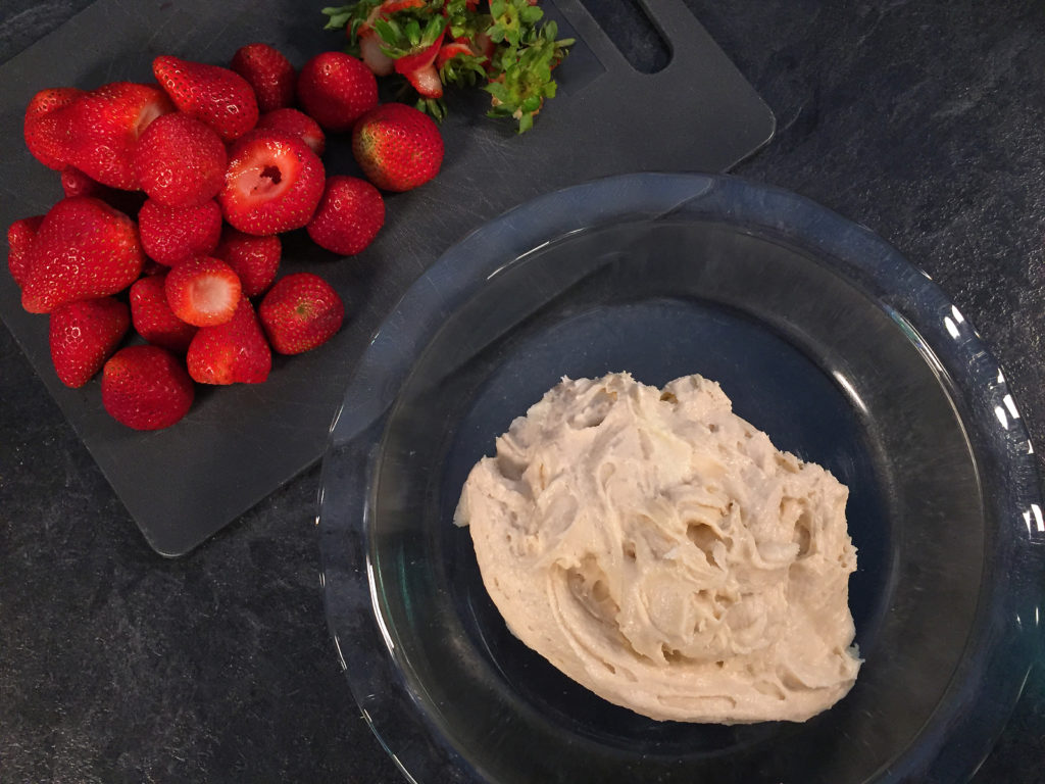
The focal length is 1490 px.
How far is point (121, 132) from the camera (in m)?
0.53
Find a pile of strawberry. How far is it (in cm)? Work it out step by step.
Pixel: (202, 219)
Edge pixels: (51, 336), (375, 88)
Span in pixels = sqrt((375 - 51)**2 + (336 - 88)**2) = 408 px
Actual span ~ 14.6 cm
Distance from the camera = focal length * actual span / span in pixels = 1490 * 14.6 / 408 = 53.3 cm
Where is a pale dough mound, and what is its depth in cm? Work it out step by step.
Pixel: (667, 552)
Edge pixels: (498, 445), (856, 671)
Span in pixels = sqrt((856 - 498)**2 + (671 - 445)**2) = 423 px
Actual span ~ 13.5 cm
Distance from the camera = focal length * actual span / span in pixels = 1490 * 13.5 / 423 = 47.6 cm
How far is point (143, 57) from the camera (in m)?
0.58
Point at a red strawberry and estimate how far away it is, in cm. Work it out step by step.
Pixel: (81, 255)
Edge pixels: (22, 298), (131, 219)
Span in pixels = sqrt((131 - 22)**2 + (298 - 219)**2) = 135 px
Actual span ~ 4.7 cm
Distance from the camera = focal length * actual span / span in pixels = 1490 * 4.7 / 135 = 51.9 cm
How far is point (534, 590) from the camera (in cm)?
47.9
